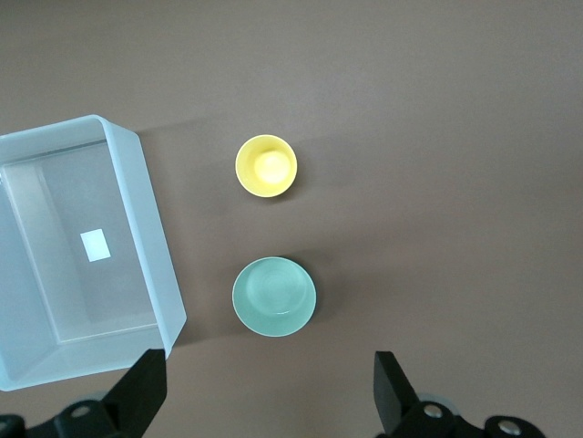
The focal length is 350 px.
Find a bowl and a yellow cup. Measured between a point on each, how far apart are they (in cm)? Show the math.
Bowl: at (274, 289), depth ≈ 54.9 cm
Yellow cup: at (266, 163), depth ≈ 51.4 cm
Offset across the image ≈ 18.9 cm
Depth offset = 54.9 − 51.4 = 3.5 cm
Straight-line distance = √(offset across the image² + depth offset²) = √(18.9² + 3.5²) = 19.2 cm
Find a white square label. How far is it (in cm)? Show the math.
Position in the image: (94, 239)
Edge pixels: (90, 231), (100, 259)
Span in pixels = √((100 − 90)² + (259 − 231)²) = 30 px
True span ≈ 4.6 cm
Distance = focal length × true span ÷ span in pixels = 350 × 4.6 ÷ 30 = 53.7 cm
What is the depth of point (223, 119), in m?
0.512
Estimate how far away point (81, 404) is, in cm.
10.6
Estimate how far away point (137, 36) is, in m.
0.497
